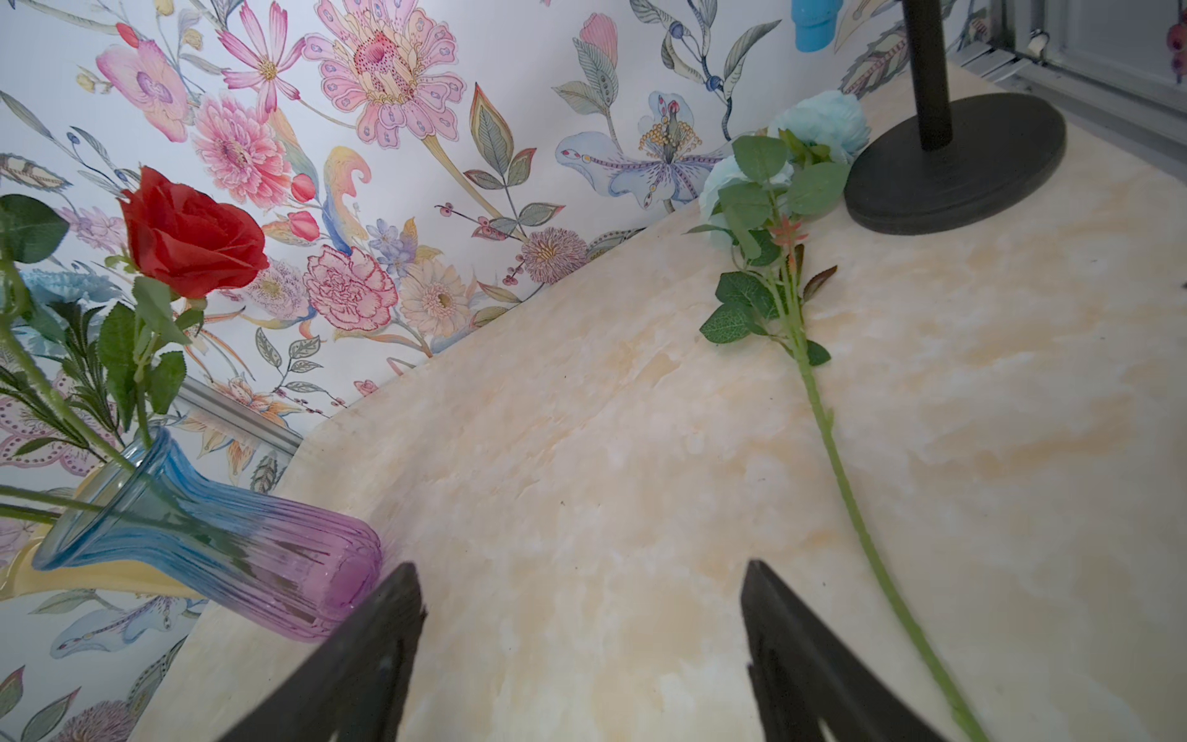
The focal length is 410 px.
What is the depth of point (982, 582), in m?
0.167
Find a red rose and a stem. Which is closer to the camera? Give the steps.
Red rose: pixel (195, 240), depth: about 29.1 cm
Stem: pixel (430, 140), depth: about 45.4 cm
Depths: 29.1 < 45.4
Closer to the camera: red rose
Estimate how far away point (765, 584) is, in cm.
8.7
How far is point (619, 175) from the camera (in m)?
0.466
